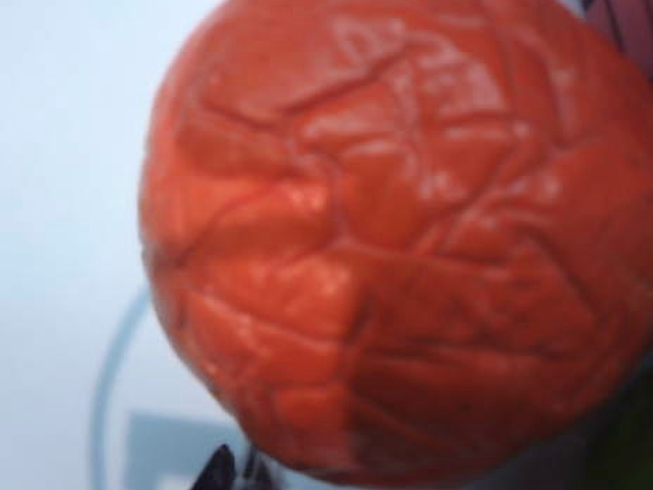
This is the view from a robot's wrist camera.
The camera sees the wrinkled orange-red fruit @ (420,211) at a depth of 2.6in.
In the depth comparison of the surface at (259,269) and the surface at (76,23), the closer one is the surface at (259,269).
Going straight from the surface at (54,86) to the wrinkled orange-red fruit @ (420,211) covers 4.3in.
